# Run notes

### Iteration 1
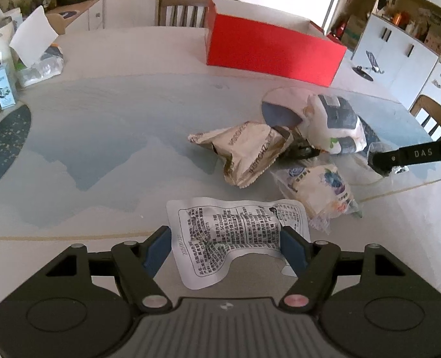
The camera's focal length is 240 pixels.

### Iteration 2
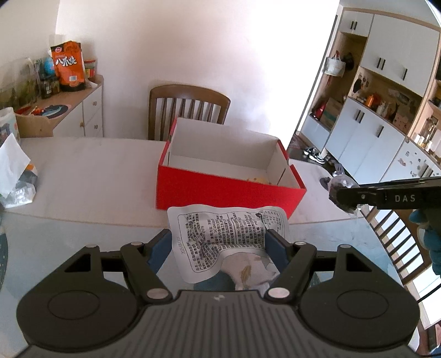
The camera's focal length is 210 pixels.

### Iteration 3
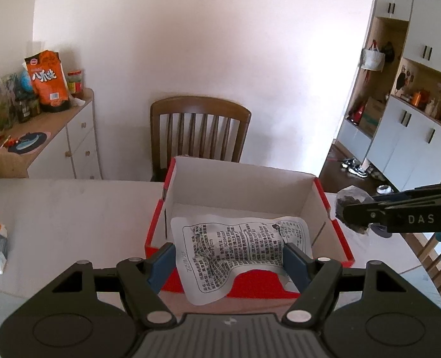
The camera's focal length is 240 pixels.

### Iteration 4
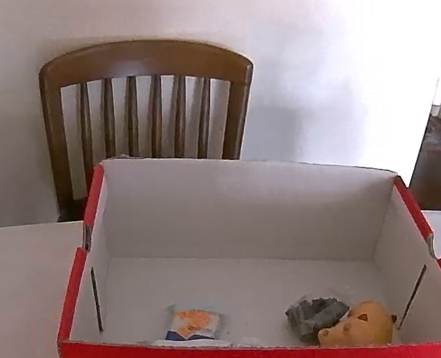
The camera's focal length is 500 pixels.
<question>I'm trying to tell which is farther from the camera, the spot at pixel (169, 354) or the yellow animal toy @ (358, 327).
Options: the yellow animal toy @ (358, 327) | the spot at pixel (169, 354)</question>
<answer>the yellow animal toy @ (358, 327)</answer>
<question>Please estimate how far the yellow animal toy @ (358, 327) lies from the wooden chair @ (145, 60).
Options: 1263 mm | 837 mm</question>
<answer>837 mm</answer>
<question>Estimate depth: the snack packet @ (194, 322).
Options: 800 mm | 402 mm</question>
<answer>402 mm</answer>
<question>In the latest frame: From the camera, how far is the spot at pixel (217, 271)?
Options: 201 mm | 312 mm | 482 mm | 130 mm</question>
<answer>482 mm</answer>
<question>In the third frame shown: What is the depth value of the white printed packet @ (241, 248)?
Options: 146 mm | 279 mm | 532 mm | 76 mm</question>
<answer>146 mm</answer>
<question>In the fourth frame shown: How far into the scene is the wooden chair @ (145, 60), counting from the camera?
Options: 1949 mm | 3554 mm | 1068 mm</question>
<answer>1068 mm</answer>
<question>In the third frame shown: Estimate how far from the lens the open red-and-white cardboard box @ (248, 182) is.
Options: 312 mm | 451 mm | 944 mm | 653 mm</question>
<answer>451 mm</answer>
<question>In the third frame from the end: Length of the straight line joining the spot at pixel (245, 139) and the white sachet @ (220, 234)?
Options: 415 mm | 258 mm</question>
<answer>415 mm</answer>
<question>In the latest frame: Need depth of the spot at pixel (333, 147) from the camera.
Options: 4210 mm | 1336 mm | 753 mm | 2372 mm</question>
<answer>1336 mm</answer>
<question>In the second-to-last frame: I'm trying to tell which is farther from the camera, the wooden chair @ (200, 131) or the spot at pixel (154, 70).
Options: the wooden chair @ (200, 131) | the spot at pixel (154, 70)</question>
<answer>the wooden chair @ (200, 131)</answer>
